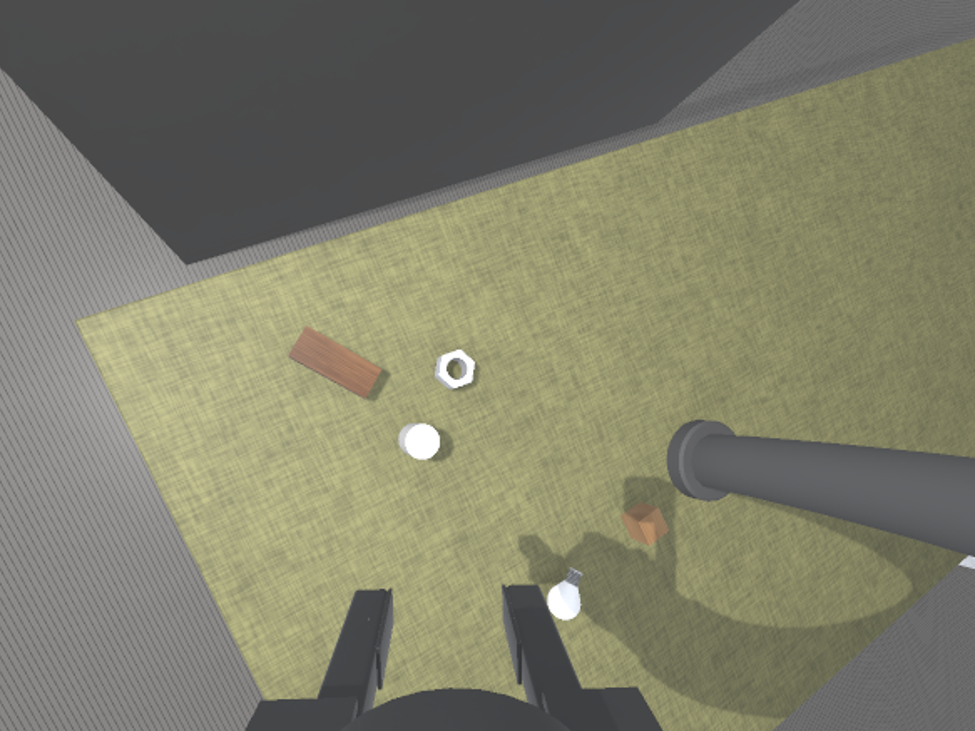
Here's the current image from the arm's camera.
[request] The block seen at column 335, row 362: nearer than 7 inches to the end effector's fingertips?
[reply] no
[request] The block seen at column 644, row 522: nearer than 30 inches to the end effector's fingertips?
[reply] yes
[request] The spot at column 265, row 271: nearer than 20 inches to the end effector's fingertips?
[reply] yes
[request] The nut seen at column 464, row 363: nearer than 30 inches to the end effector's fingertips?
[reply] yes
[request] The bulb seen at column 566, row 596: nearer than 5.7 inches to the end effector's fingertips?
[reply] no
[request] The cylinder seen at column 418, row 440: nearer than 16 inches to the end effector's fingertips?
[reply] yes
